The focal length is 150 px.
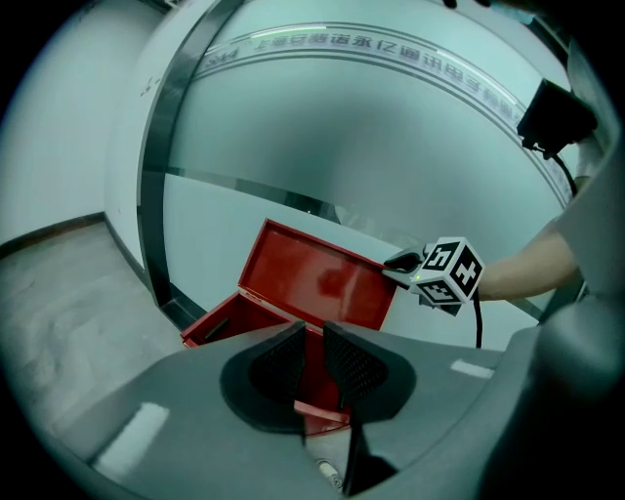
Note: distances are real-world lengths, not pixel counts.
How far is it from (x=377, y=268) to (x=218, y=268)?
0.540 m

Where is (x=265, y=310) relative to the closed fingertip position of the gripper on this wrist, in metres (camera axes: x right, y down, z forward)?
(-0.112, 0.082, 0.196)

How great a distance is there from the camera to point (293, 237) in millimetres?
365

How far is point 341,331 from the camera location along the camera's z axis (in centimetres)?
8.6

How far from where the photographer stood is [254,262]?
1.254ft

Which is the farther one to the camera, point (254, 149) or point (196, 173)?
point (196, 173)

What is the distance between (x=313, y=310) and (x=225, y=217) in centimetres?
39.3

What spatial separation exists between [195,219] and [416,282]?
2.249 ft

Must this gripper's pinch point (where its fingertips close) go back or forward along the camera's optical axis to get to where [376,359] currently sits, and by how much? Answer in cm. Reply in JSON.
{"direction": "back", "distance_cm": 5.9}

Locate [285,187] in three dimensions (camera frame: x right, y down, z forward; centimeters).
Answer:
(-6.7, -15.7, 35.8)

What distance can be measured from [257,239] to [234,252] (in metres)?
0.144

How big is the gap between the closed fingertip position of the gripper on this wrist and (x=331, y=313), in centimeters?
27.4

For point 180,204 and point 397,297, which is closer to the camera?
point 397,297

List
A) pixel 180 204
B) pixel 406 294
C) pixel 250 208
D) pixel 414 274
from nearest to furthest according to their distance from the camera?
pixel 414 274, pixel 406 294, pixel 250 208, pixel 180 204

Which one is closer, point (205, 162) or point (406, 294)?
point (406, 294)

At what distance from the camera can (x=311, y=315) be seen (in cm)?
36.3

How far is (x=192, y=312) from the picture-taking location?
2.268ft

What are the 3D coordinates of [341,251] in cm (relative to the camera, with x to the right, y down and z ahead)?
(6.9, 0.5, 34.3)

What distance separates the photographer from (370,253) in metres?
0.346

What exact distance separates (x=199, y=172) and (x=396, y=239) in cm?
66.0

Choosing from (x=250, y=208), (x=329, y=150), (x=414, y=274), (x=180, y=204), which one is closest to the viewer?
(x=414, y=274)

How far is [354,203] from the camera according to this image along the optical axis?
32.7 cm

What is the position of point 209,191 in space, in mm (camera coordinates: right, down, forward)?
(-347, -195, 424)

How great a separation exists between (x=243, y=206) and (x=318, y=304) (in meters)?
0.347

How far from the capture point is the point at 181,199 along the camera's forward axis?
18.73 inches

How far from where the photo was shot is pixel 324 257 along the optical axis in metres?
0.354

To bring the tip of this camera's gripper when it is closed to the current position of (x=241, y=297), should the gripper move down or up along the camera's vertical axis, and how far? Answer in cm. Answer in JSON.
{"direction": "down", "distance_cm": 5.8}
